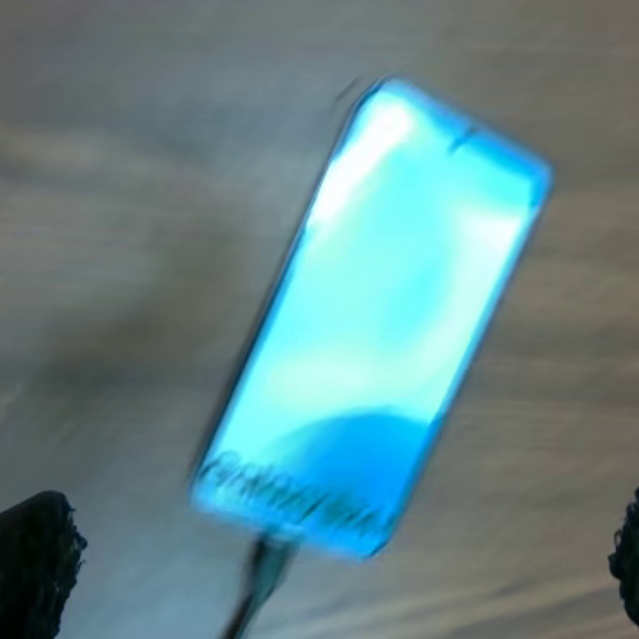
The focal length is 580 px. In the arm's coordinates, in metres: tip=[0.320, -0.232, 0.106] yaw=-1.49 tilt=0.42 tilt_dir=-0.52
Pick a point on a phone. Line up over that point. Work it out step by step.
Phone: pixel (430, 196)
Where the gripper would land: (278, 387)
Gap right in the image ≈ 0.052 m
Gap up in the image ≈ 0.065 m
Image right, in the arm's axes = (cos(yaw), sin(yaw)) = (cos(-1.49), sin(-1.49)) = (0.081, -0.997)
Image up, in the arm's axes = (-sin(yaw), cos(yaw)) = (0.997, 0.081)
Move = gap right * image right + gap up * image up = 0.052 * (0.081, -0.997) + 0.065 * (0.997, 0.081) = (0.069, -0.047) m
New position = tip + move = (0.320, -0.232) + (0.069, -0.047) = (0.389, -0.279) m
Distance to move = sqrt(0.069^2 + (-0.047)^2) = 0.083 m
Lined up already (within 0.02 m)? 0.083 >= 0.02, so no
